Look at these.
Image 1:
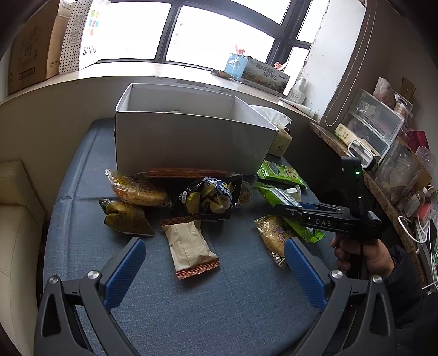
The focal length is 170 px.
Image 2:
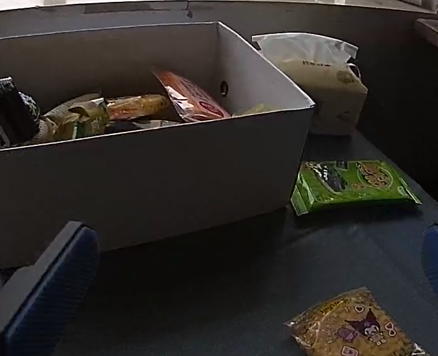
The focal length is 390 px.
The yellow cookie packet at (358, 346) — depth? about 26 centimeters
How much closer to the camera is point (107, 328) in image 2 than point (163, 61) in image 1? 44 centimeters
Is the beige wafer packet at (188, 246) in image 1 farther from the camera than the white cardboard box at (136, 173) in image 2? no
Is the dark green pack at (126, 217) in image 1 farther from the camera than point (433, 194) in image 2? no
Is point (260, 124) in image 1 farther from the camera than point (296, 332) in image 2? yes
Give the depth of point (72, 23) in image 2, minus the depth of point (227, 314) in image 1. 28 centimeters
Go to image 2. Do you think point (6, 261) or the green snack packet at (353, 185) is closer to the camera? point (6, 261)
